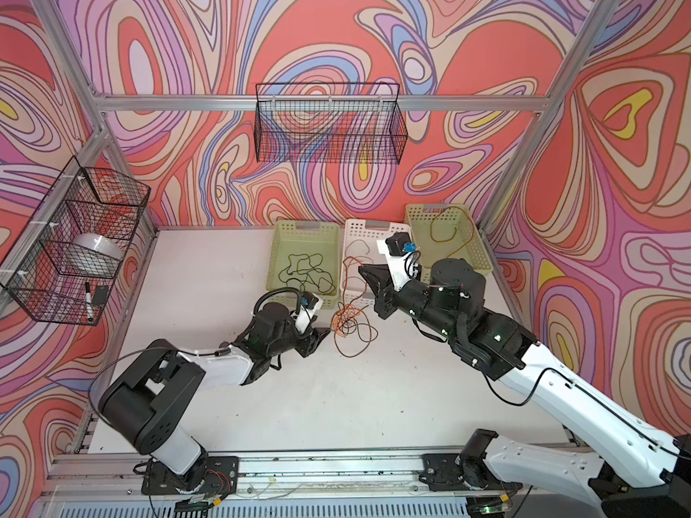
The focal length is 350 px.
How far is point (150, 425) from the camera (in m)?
0.438
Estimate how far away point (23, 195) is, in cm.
69.9
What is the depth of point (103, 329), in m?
0.981
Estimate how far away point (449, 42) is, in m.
0.851
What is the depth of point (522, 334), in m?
0.484
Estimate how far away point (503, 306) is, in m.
1.039
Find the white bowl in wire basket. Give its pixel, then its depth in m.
(91, 251), 0.708 m
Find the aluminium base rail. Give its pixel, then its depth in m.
(70, 477), 0.748 m
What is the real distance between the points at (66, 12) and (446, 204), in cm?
117.9
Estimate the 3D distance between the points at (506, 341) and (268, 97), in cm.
78.8
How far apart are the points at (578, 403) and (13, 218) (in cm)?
96.2
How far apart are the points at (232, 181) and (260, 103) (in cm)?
30.7
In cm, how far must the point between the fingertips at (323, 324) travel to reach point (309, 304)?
13.8
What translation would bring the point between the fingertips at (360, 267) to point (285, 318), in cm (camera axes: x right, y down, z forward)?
-14.6, 10.6, 4.8
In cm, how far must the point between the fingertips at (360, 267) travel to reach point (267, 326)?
21.8
